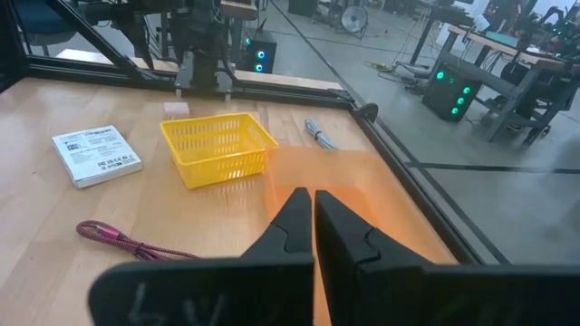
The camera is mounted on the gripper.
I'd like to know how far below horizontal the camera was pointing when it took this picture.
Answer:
about 35°
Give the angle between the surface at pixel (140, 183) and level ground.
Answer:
about 0°
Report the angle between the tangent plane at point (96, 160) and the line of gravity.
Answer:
about 89°
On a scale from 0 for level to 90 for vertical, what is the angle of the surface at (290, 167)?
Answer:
about 79°
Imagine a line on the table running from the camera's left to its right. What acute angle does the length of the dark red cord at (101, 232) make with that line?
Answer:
about 12°
